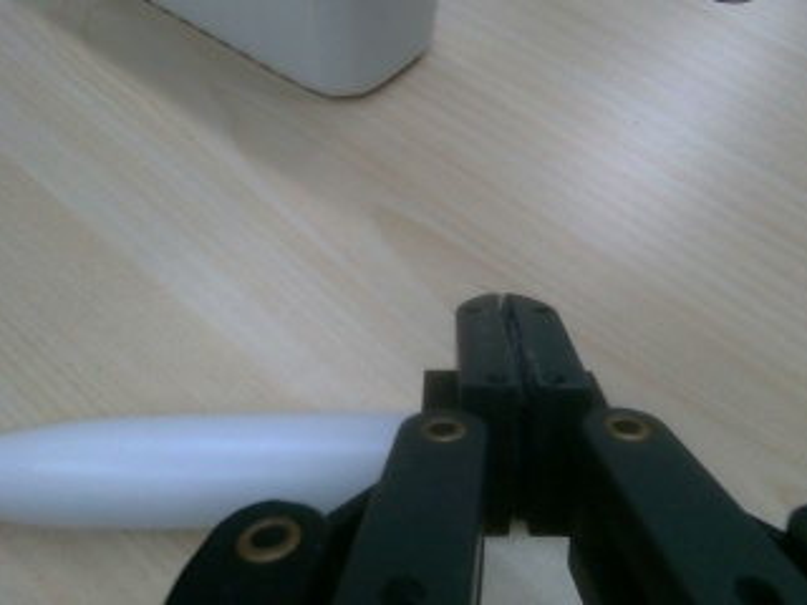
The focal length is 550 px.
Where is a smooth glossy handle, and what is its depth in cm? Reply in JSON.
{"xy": [172, 470], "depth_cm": 10.4}
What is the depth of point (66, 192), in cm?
17.3
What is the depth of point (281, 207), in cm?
18.1
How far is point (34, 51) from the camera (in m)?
0.205
